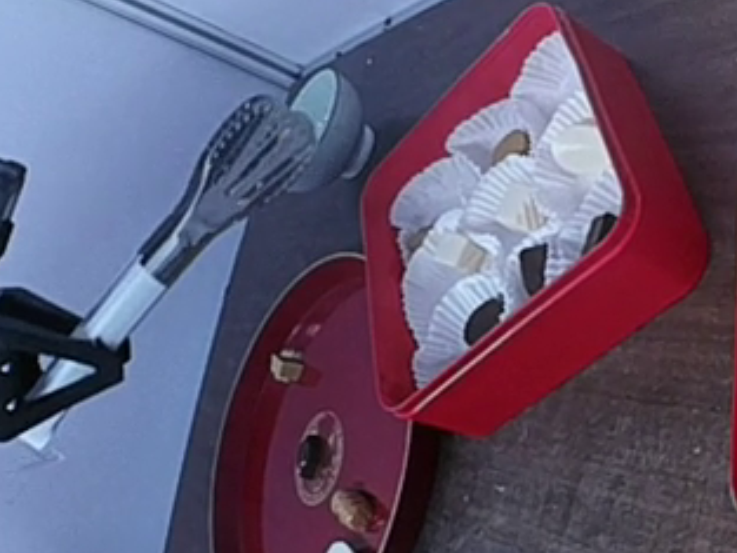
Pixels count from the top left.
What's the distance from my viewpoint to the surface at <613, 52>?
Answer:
0.414 metres, roughly.
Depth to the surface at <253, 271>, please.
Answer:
The depth is 0.839 metres.
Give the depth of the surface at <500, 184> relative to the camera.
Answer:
Around 0.454 metres.
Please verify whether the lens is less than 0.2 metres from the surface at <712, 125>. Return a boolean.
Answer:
false
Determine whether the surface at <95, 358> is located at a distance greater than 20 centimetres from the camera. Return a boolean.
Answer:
true
